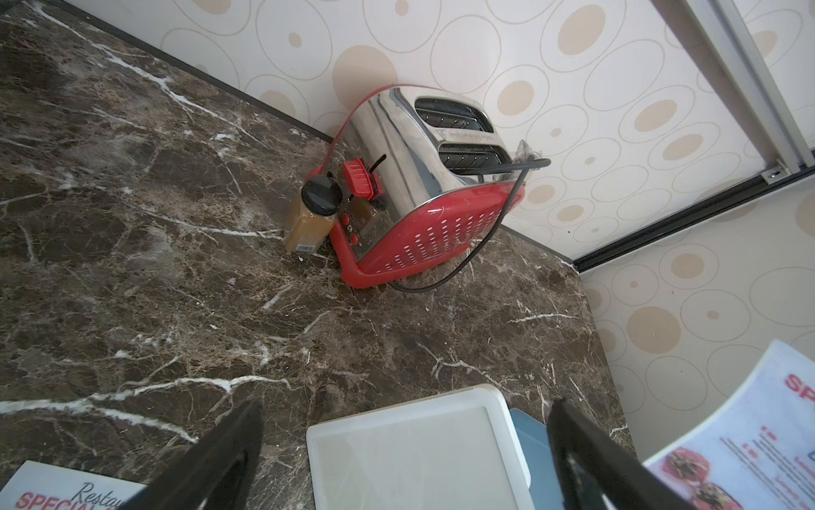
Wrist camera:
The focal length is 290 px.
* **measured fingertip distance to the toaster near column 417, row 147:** 25.7 centimeters
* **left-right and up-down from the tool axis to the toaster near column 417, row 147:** 1.4 centimeters right, 4.7 centimeters up
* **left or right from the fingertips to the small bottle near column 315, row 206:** left
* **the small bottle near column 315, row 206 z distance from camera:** 30.5 centimeters
